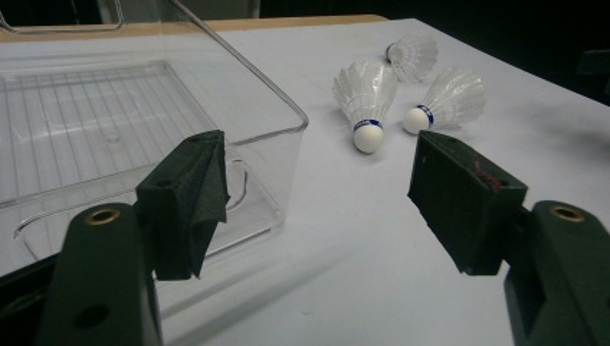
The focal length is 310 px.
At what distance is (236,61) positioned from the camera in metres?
0.202

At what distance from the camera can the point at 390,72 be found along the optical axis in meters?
0.288

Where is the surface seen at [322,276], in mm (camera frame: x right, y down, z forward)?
(10, 59, 179)

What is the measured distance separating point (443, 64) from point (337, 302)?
45.2 cm

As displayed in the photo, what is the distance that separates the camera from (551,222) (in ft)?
0.224

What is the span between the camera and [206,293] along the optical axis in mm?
160

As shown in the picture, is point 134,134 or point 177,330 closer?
point 177,330

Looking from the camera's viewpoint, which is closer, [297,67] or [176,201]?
[176,201]

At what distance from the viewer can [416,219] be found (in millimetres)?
227

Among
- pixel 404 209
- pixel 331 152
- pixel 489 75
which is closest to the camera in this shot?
pixel 404 209

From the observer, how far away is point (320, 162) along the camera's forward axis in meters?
0.257

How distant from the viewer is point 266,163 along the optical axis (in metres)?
0.152

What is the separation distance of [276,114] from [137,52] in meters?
0.259

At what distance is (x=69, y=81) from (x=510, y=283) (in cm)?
35.2

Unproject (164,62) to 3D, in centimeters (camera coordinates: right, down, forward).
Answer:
(-15.1, -11.8, 33.3)

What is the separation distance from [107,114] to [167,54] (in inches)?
4.04

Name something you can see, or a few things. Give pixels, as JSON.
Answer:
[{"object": "empty clear plastic tray", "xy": [108, 130]}]

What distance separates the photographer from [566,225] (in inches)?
2.65
